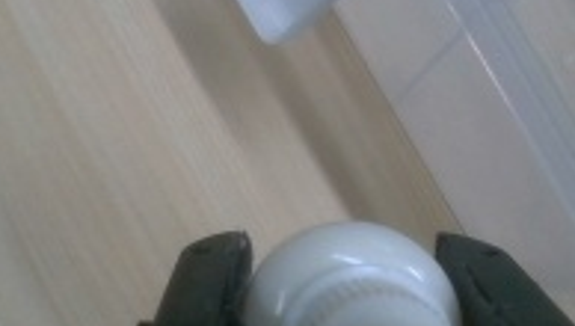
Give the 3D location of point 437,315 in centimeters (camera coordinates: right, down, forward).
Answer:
(1.8, 1.8, 7.6)

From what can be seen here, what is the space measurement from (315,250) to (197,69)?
0.17 m

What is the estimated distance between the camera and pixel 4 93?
0.23 meters

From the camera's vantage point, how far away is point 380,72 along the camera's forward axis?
248 millimetres

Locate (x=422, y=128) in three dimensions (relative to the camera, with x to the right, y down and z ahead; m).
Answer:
(0.050, -0.012, 0.246)

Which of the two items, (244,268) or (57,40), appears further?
(57,40)

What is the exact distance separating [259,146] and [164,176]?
3.6 centimetres

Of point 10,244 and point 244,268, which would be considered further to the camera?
point 10,244

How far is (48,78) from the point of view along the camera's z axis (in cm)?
23.7

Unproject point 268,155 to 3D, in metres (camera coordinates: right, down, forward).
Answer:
(-0.007, -0.002, 0.240)

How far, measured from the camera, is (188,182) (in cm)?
23.6

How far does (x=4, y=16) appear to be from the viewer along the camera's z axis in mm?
239

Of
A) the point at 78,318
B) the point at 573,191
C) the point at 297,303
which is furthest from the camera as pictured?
the point at 78,318

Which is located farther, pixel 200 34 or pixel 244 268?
pixel 200 34

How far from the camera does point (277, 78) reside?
0.24 m

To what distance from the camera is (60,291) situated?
0.23 metres

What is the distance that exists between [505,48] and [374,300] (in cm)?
9.4

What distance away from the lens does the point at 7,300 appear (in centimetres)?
22.4

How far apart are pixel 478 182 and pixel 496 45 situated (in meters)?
0.10

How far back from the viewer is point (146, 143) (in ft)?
0.78

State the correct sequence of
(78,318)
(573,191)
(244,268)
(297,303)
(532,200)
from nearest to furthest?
(297,303)
(244,268)
(573,191)
(78,318)
(532,200)

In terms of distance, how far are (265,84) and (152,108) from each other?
0.04 m
